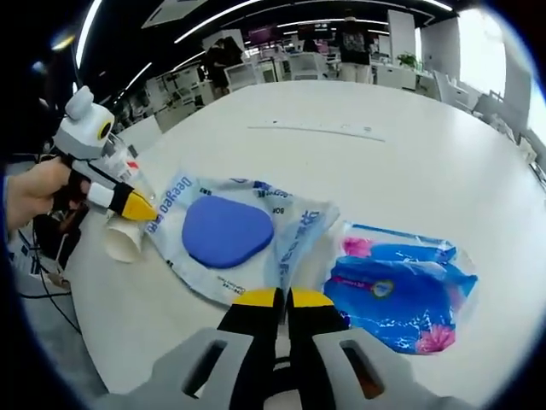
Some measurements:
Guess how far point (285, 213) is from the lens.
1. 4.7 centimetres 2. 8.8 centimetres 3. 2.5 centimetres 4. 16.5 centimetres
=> 4.
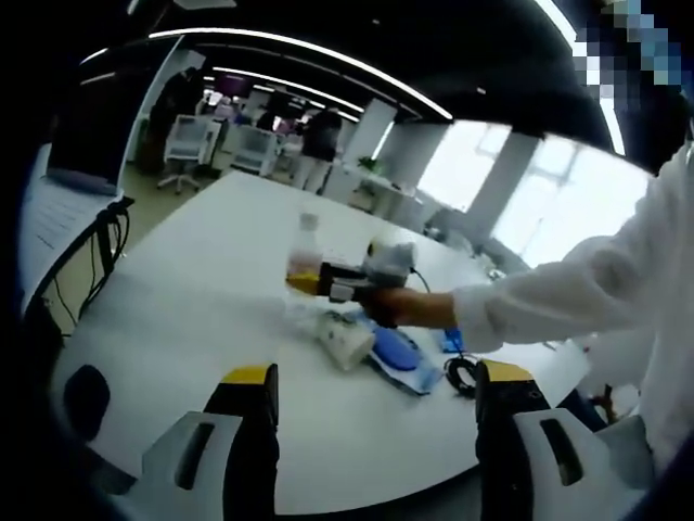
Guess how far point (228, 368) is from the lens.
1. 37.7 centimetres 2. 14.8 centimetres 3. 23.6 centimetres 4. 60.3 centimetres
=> 3.
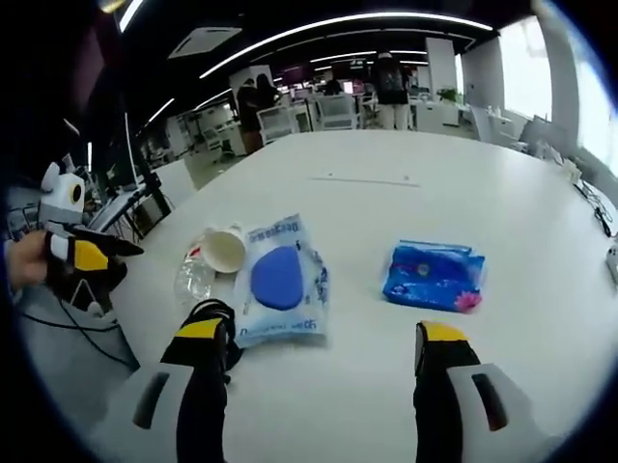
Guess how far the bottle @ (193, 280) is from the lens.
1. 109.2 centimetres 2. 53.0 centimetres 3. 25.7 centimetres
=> 3.
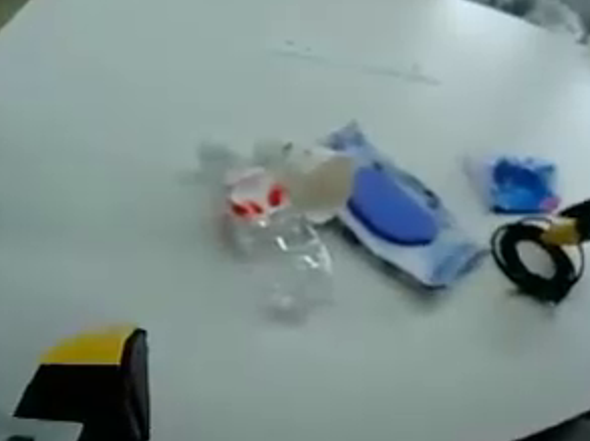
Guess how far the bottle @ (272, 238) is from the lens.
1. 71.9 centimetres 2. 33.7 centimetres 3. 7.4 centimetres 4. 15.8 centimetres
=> 2.
